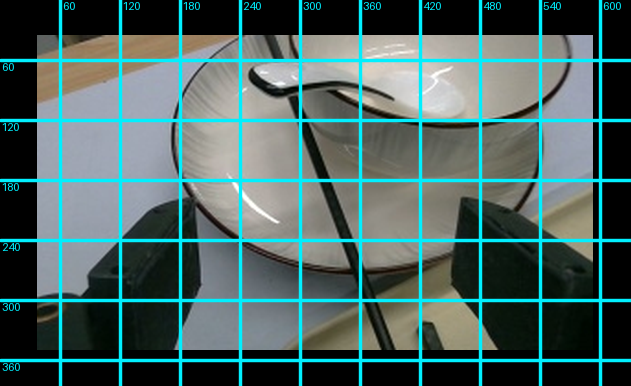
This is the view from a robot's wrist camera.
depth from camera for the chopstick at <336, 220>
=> approx. 16.2 centimetres
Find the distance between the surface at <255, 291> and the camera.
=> approx. 18.1 centimetres
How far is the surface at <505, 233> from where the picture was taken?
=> approx. 8.6 centimetres
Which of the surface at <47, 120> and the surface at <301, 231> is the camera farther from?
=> the surface at <47, 120>
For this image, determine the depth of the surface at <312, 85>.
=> approx. 13.4 centimetres
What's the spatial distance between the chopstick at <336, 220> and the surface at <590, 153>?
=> approx. 15.7 centimetres
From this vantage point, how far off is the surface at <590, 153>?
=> approx. 22.6 centimetres
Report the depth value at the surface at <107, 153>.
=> approx. 23.1 centimetres
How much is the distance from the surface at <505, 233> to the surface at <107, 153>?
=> approx. 22.1 centimetres
